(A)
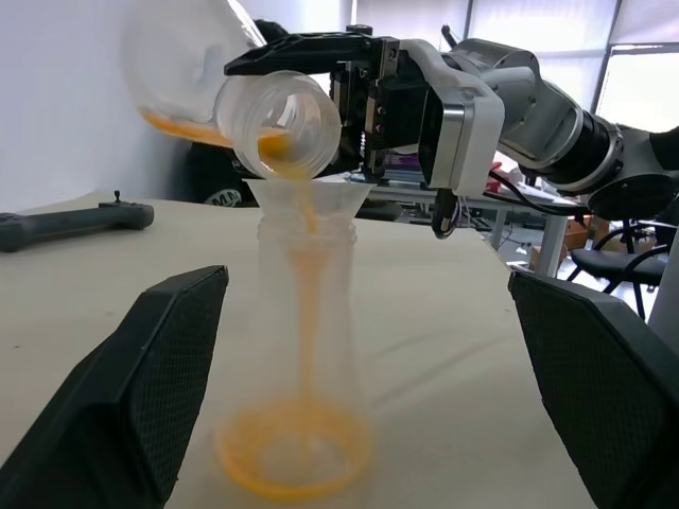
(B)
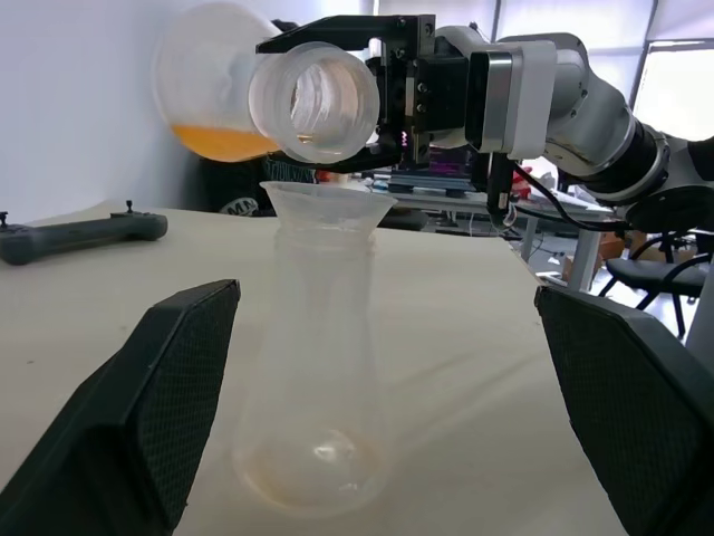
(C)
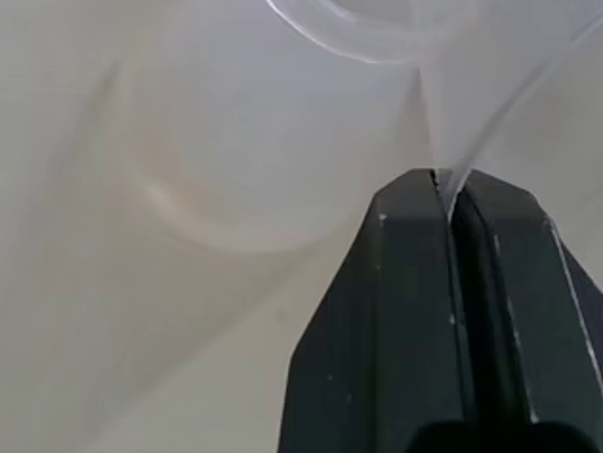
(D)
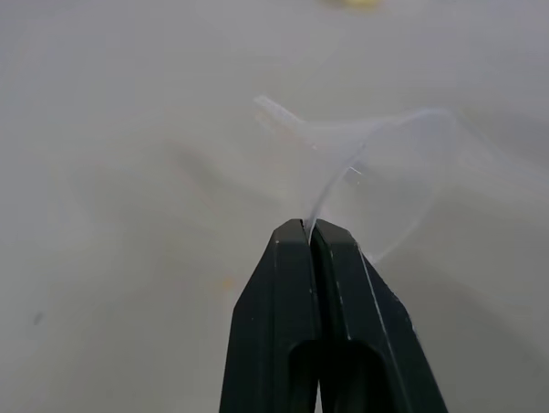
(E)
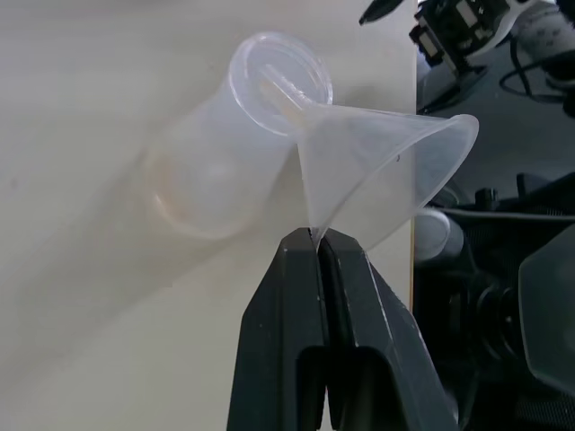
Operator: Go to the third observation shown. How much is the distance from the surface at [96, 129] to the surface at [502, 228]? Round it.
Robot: Estimated: 0.19m.
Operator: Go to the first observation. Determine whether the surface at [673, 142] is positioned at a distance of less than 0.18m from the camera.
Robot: no
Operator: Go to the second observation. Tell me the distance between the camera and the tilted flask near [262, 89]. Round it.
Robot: The tilted flask near [262, 89] sits about 0.19m away.
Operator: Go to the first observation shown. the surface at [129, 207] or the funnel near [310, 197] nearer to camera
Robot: The funnel near [310, 197] is in front.
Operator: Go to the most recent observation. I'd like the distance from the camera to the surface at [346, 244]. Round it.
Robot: Maybe 0.08m.
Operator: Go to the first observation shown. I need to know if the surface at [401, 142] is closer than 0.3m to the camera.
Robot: yes
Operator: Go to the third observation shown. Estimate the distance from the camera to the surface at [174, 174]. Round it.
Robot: Depth: 0.24m.
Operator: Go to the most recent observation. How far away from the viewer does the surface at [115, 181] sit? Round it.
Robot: Its depth is about 0.23m.
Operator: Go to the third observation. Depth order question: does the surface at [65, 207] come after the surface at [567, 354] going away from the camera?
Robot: yes
